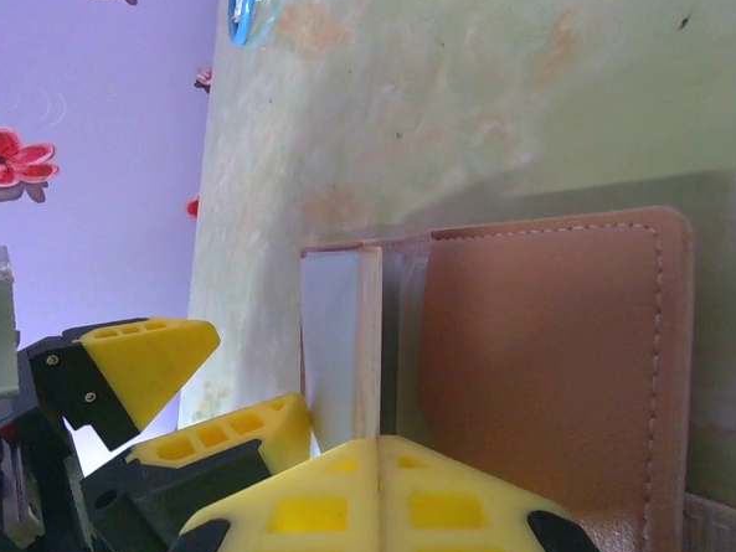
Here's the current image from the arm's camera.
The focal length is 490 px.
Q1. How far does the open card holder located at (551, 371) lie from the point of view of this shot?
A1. around 8.9cm

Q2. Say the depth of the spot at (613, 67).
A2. around 8.9cm

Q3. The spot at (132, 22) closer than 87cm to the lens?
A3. yes

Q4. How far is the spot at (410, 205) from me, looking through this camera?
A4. around 15.0cm

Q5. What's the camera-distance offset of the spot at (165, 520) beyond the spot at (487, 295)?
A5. around 3.1cm

